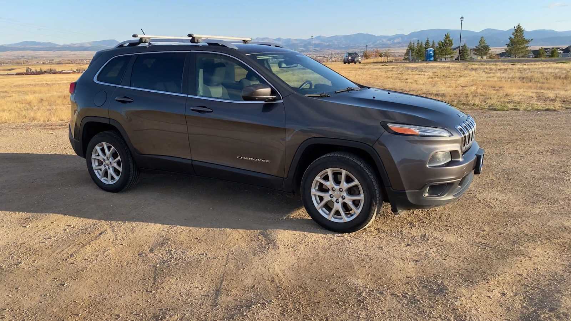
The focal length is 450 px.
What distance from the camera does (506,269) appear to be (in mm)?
3465

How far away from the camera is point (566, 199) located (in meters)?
5.00

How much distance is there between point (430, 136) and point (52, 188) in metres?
4.70

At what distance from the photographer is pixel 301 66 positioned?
200 inches

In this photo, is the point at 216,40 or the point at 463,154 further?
the point at 216,40

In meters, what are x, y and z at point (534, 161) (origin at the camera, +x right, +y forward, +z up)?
(3.73, 6.71, -0.01)

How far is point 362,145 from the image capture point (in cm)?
392

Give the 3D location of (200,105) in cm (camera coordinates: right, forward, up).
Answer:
(-88, 466, 58)

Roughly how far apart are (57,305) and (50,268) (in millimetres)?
645

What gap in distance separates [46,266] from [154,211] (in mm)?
1387

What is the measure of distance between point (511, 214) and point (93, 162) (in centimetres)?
485

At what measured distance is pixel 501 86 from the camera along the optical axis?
2073 cm

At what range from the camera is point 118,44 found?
563 cm

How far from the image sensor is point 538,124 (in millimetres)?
9781

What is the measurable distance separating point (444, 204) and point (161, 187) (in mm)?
3516

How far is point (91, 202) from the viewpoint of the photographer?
523 cm

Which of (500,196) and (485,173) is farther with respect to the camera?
(485,173)

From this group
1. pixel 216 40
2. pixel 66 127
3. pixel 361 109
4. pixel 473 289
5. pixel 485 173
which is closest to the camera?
pixel 473 289

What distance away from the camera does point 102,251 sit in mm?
3904

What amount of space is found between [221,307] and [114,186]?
301 centimetres

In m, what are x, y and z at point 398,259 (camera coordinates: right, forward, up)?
(0.93, 3.68, -0.81)

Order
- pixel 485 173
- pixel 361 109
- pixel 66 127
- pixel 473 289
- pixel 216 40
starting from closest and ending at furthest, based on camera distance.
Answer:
pixel 473 289, pixel 361 109, pixel 216 40, pixel 485 173, pixel 66 127
